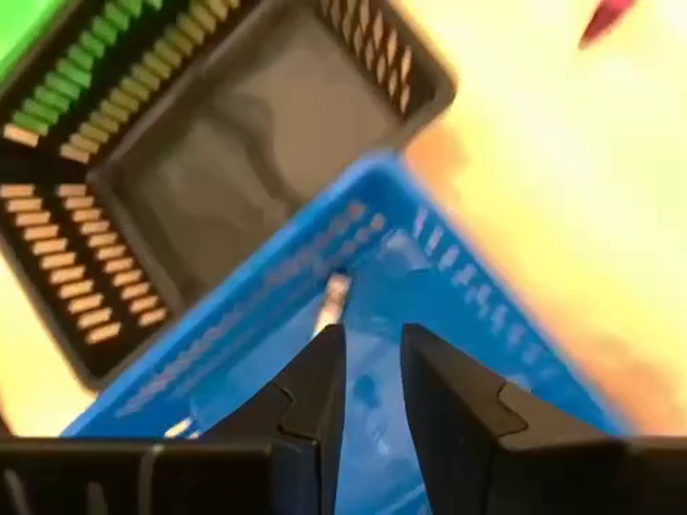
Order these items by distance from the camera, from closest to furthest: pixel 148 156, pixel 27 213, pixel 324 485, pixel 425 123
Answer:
pixel 324 485 < pixel 425 123 < pixel 27 213 < pixel 148 156

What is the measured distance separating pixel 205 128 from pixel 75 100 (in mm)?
50

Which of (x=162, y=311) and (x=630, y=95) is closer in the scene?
(x=630, y=95)

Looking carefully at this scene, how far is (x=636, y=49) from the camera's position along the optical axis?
0.157 meters

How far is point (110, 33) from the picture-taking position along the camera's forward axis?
0.167 meters

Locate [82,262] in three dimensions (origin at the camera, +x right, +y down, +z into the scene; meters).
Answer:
(-0.105, 0.002, 0.183)

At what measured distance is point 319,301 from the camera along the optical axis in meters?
0.185

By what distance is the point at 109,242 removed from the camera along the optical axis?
0.201m

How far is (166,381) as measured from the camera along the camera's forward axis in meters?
0.166

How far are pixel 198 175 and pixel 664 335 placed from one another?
7.34 inches

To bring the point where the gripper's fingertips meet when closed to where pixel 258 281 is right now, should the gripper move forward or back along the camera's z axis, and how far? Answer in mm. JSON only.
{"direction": "forward", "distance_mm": 32}

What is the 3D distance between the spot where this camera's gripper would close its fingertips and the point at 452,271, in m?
0.054

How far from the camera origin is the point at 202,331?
0.146m

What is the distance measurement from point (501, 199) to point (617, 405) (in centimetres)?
8.2

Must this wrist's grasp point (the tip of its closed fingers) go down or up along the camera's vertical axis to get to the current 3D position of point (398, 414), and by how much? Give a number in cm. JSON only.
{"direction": "down", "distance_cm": 4.1}

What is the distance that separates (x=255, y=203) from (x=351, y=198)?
72 mm

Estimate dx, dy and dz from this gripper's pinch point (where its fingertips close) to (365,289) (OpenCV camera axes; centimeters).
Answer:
(0.0, -0.7, 7.2)

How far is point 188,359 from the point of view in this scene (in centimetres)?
16.1

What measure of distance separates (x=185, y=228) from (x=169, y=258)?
0.016m

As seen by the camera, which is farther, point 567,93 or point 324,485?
point 567,93

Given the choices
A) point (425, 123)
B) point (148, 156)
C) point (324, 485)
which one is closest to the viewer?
point (324, 485)

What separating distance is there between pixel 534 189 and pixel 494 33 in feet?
0.191

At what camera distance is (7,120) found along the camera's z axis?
0.561 ft

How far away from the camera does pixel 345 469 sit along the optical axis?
7.25 inches

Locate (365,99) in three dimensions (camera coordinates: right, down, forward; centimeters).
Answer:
(0.8, -6.1, 18.0)

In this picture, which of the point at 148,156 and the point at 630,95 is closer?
the point at 630,95

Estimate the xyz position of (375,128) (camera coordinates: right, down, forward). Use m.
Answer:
(0.012, -0.049, 0.179)
